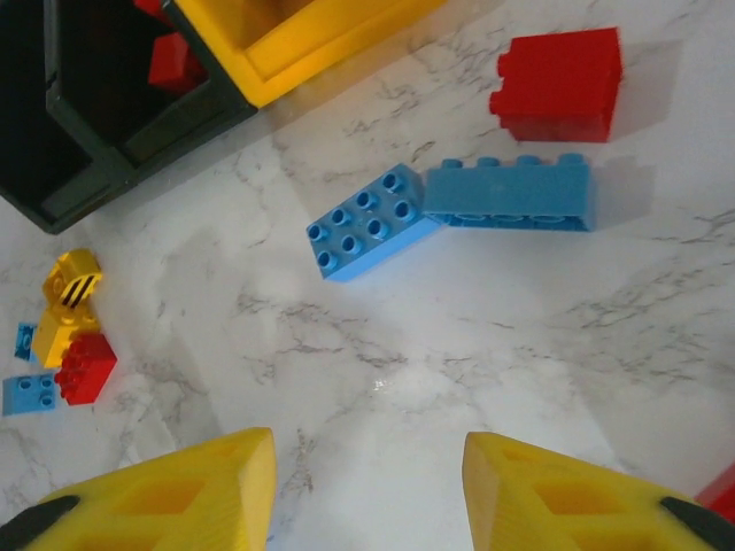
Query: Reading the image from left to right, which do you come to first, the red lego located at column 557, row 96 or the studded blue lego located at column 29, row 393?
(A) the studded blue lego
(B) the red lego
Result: A
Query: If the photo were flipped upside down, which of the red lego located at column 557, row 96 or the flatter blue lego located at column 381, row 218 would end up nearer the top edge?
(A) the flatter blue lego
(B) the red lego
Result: A
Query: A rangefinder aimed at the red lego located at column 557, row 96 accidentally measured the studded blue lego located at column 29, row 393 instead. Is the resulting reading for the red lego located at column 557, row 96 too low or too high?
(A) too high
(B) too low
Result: A
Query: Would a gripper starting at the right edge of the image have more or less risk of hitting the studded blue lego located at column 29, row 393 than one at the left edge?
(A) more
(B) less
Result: B
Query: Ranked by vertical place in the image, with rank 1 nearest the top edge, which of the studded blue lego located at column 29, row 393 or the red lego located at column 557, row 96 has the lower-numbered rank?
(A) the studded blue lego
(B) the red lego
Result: B
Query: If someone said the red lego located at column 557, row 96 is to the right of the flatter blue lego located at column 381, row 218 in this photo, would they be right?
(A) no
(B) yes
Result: B
